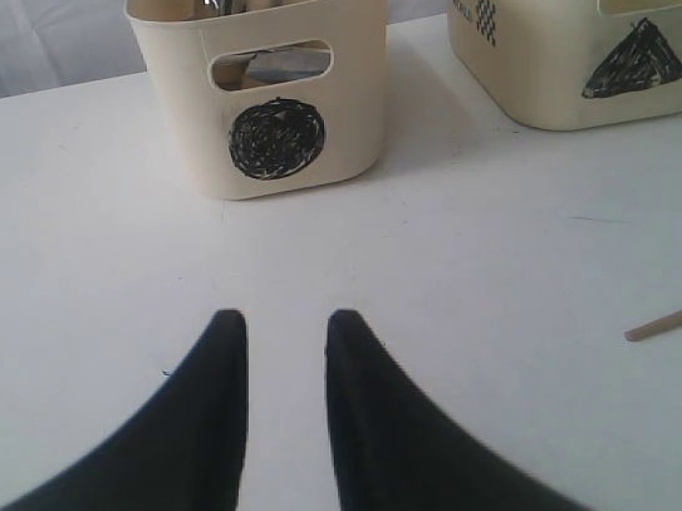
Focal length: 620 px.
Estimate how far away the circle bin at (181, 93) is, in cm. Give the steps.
Physical size ≈ 15.5 cm
Edges: (154, 81), (384, 34)
Size in the image = sqrt((384 - 154)^2 + (81 - 34)^2) = 235 px
Distance = focal length * physical size / size in the image = 620 * 15.5 / 235 = 40.9 cm
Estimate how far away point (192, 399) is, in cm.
8.9
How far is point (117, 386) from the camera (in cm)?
33.9
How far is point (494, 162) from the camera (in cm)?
46.9
